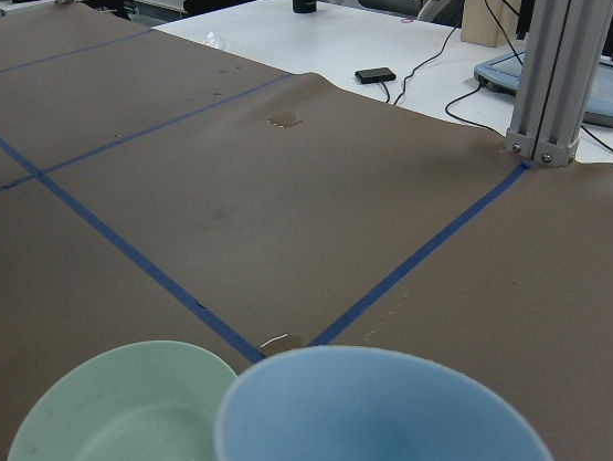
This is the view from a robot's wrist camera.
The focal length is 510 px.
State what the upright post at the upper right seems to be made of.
Metal, probably aluminum
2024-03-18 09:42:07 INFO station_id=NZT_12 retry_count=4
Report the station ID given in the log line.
The station ID is NZT_12.
Which one is deeper in the image, the spot at pixel (112, 176) or the spot at pixel (56, 412)?
The farther one is the spot at pixel (112, 176).
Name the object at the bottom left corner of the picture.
A pale green bowl
Work out whether the spot at pixel (515, 336) or the spot at pixel (474, 147) is the more distant one.
The spot at pixel (474, 147) lies farther out.
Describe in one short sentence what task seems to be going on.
A robot or hand-held gripper seems to be handling dishes over a taped-off, brown-covered table with small wet spots.
Give the depth of the green bowl at (165, 454) relative to the camera. I need it in centimetres. Roughly is fine.
Maybe 30 cm.
